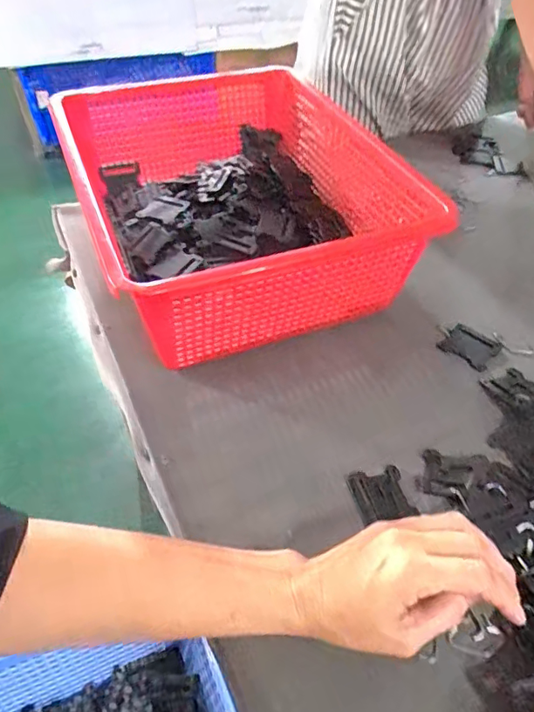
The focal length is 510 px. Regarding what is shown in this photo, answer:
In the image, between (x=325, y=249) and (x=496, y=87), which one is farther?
(x=496, y=87)

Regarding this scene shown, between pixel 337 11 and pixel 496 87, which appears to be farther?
pixel 496 87

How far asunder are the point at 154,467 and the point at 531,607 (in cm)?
29.1

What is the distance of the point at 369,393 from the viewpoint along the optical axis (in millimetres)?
471

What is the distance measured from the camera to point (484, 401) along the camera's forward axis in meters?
0.47

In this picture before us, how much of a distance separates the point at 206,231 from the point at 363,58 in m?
0.39

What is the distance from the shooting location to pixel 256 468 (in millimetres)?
424

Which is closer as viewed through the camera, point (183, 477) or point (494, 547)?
point (494, 547)

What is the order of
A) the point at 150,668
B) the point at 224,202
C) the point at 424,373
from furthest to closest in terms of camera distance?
the point at 224,202 → the point at 424,373 → the point at 150,668

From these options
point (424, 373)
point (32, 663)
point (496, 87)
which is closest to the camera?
point (32, 663)

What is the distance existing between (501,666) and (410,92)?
0.77 meters

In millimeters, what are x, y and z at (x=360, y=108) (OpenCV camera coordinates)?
(148, -390, 800)

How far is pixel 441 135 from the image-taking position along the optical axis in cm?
90.0

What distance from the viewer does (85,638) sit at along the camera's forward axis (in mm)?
295

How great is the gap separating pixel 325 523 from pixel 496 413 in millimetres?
192

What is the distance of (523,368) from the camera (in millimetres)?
502

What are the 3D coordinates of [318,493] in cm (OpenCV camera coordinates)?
(4.1, 11.0, 40.8)

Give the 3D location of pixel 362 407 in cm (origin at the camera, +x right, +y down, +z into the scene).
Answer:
(8.7, 4.7, 46.1)

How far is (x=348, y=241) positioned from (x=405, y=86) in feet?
1.62

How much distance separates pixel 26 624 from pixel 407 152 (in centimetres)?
89.4

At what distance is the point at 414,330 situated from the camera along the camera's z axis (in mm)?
513

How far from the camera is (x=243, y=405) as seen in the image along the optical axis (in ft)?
1.52

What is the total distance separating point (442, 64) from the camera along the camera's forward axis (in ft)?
2.53
